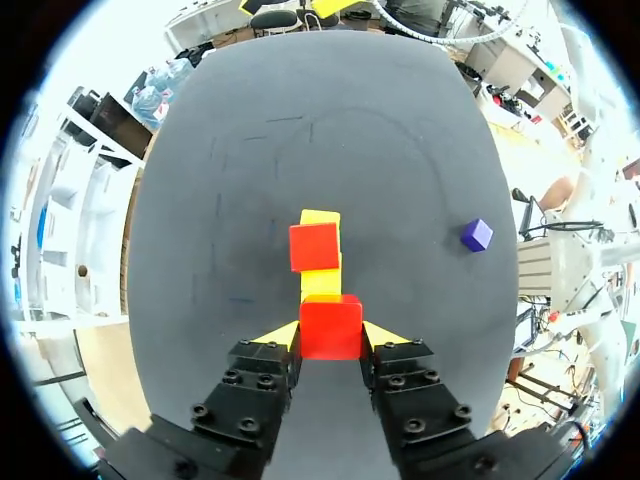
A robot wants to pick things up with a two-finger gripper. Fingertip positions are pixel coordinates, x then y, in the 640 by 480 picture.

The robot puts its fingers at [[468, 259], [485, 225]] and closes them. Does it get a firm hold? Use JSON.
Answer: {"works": true}

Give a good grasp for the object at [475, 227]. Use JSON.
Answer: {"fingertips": [[462, 222], [480, 254]]}

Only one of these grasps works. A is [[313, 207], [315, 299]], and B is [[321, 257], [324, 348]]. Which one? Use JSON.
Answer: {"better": "A", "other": "finger_hits_object"}

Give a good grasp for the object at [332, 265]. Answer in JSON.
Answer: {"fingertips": [[284, 256], [352, 248]]}

